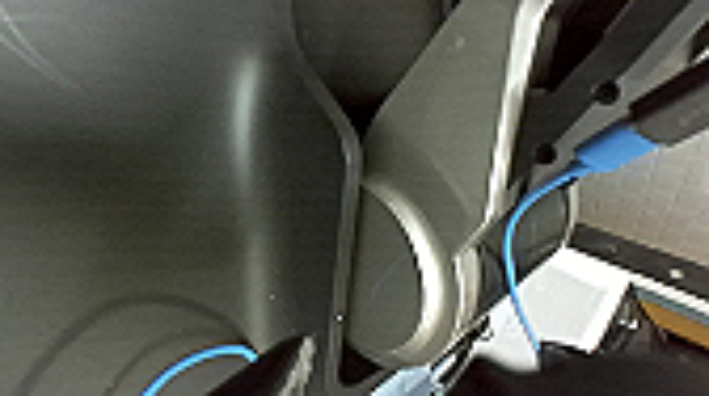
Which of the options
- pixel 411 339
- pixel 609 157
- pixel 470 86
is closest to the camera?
pixel 609 157

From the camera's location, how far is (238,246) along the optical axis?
19.6cm

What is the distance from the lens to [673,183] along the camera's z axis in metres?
1.262

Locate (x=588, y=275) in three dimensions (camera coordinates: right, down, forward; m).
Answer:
(0.537, 0.152, 0.847)

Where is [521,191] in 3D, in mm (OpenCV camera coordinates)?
(74, -7, 163)

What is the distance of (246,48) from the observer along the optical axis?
17.5cm

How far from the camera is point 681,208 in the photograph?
1.330 metres

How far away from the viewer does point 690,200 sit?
127.1 cm

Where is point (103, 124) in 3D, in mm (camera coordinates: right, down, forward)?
(-94, -32, 144)

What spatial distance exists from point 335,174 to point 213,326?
103mm

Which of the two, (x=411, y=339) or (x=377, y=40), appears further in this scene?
(x=377, y=40)

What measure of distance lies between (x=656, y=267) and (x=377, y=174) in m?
0.874

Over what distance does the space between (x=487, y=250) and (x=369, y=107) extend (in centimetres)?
13.8

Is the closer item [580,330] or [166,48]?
[166,48]

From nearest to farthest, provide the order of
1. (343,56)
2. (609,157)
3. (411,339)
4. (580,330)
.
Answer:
(609,157), (411,339), (343,56), (580,330)

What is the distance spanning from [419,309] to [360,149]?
8.3 centimetres

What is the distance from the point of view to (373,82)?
0.897ft

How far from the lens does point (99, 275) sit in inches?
6.12

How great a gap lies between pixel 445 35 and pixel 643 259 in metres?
0.889

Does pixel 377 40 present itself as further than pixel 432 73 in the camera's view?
Yes

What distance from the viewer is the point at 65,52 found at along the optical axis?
0.131 m

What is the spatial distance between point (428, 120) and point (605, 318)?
0.869m

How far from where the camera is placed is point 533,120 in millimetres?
154
